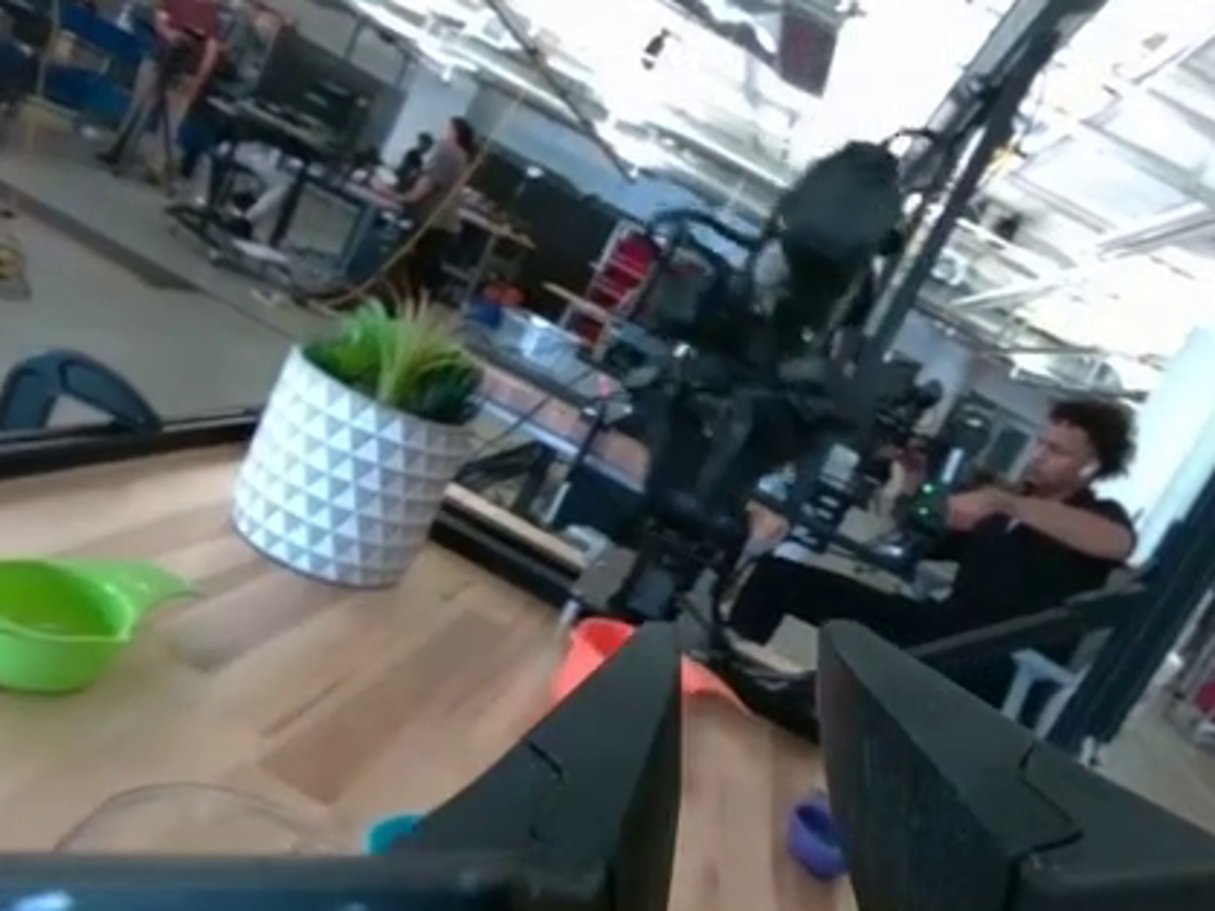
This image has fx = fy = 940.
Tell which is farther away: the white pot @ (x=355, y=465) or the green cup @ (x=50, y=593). the white pot
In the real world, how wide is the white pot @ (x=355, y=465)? 12.5 centimetres
